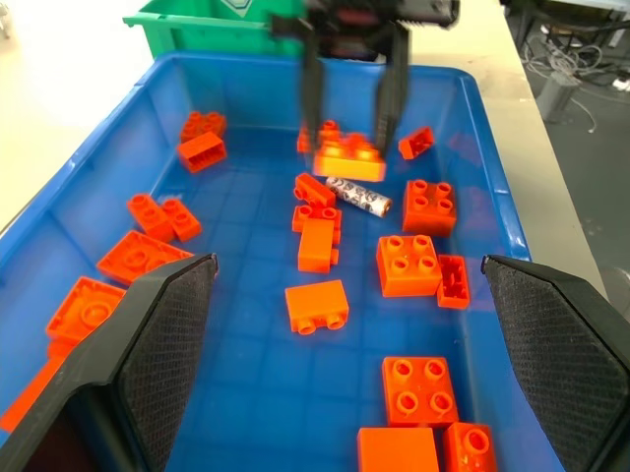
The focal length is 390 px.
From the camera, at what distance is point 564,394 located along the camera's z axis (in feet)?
0.23

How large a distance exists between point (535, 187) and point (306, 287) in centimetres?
19.4

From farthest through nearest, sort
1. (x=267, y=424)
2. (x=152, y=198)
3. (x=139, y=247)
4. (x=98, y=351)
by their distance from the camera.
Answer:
(x=152, y=198), (x=139, y=247), (x=267, y=424), (x=98, y=351)

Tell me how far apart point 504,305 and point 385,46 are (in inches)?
7.32

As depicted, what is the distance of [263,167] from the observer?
0.30m

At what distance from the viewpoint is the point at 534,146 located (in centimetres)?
31.6

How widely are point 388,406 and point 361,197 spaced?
0.447 feet

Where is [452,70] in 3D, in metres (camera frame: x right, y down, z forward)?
(0.098, -0.120, 0.275)

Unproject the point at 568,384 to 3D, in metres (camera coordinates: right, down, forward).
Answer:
(0.045, 0.026, 0.067)

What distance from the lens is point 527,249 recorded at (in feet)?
0.56

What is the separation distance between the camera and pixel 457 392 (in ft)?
0.60

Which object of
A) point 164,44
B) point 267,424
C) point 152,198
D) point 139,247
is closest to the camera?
point 267,424

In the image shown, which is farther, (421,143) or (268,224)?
(421,143)

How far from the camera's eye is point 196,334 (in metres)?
0.09

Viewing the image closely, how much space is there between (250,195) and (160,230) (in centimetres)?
6.7

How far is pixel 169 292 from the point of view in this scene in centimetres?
7.3

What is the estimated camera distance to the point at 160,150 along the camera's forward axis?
28.6 cm

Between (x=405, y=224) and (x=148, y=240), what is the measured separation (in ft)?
0.52

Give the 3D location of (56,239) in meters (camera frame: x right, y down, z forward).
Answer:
(-0.131, 0.001, 0.194)

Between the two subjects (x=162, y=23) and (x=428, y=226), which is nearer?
(x=428, y=226)

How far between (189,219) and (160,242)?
2.2 cm

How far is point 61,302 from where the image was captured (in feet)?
0.64

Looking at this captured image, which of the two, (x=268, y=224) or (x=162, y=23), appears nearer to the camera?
(x=268, y=224)
